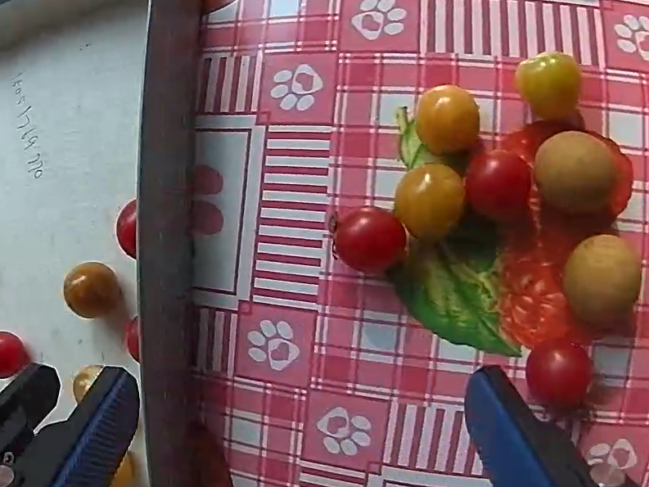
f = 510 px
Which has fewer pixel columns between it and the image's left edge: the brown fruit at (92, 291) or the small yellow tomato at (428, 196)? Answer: the brown fruit
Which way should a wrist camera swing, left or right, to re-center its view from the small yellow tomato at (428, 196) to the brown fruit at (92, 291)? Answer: left
